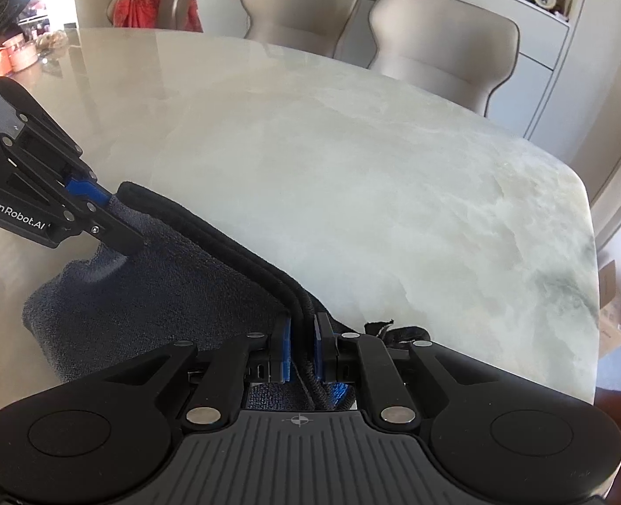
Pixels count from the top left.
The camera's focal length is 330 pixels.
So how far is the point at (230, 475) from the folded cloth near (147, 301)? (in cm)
About 15.0 cm, straight-line.
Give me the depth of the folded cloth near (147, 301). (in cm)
About 16.9 cm from the camera.
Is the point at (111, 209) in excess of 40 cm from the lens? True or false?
false
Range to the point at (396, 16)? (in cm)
Roughly 78.1 cm.
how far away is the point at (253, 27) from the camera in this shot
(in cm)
I'd estimate 101.7 cm.
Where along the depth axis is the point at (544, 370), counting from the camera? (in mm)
It's 189 mm away.
